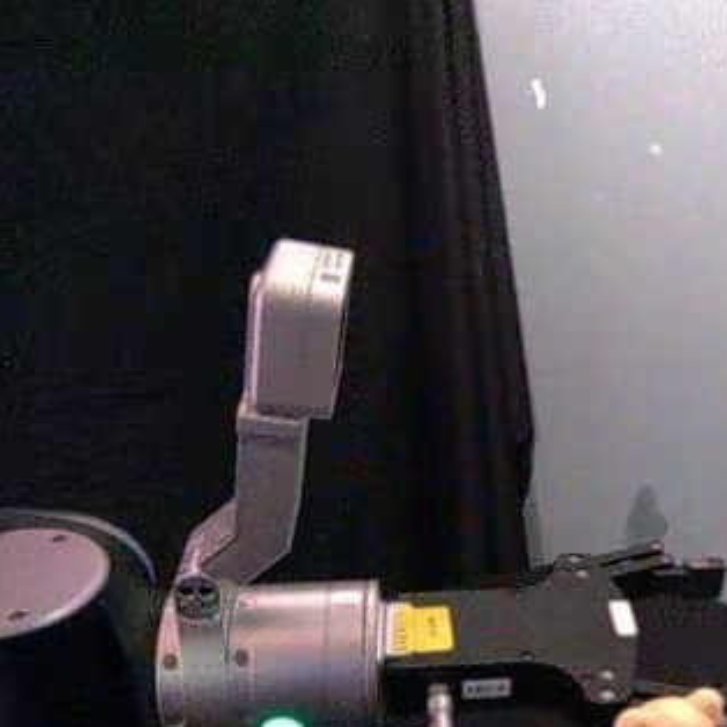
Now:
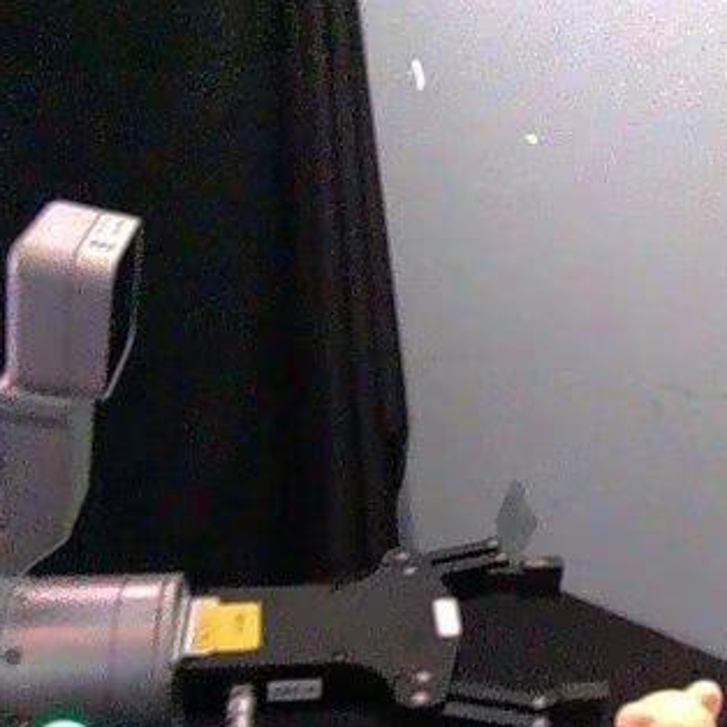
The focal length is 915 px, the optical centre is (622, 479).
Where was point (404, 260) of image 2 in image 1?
[527, 271]
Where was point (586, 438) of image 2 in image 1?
[717, 440]
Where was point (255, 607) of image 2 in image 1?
[444, 611]
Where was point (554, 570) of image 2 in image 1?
[716, 571]
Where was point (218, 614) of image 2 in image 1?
[412, 617]
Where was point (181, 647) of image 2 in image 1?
[383, 648]
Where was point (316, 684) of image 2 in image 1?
[505, 682]
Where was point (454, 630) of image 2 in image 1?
[631, 631]
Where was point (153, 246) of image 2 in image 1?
hidden
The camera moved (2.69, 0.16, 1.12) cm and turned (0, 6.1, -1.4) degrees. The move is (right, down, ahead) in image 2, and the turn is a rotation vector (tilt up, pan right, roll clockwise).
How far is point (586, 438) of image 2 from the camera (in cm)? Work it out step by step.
In image 1: (717, 440)
Lens distortion: small
Without the rotation = (717, 440) rotated by (0, -6.1, 1.4) degrees = (620, 441)
Parallax in x = 620 - 586 = 34 px
Pixels from centre = 620 - 622 = -2 px
Depth = (focal length · move right - pixels from centre · move ahead) / parallax = (915 · 2.69 - (-2) · 1.12) / 34 = (2461.35 - (-2.24)) / 34 = 2463.59 / 34 = 72.5 cm
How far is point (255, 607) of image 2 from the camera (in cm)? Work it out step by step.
In image 1: (444, 611)
Lens distortion: small
Without the rotation = (444, 611) rotated by (0, -6.1, 1.4) degrees = (337, 609)
Parallax in x = 337 - 255 = 82 px
Pixels from centre = 337 - 622 = -285 px
Depth = (focal length · move right - pixels from centre · move ahead) / parallax = (915 · 2.69 - (-285) · 1.12) / 82 = (2461.35 - (-319.2)) / 82 = 2780.55 / 82 = 33.9 cm
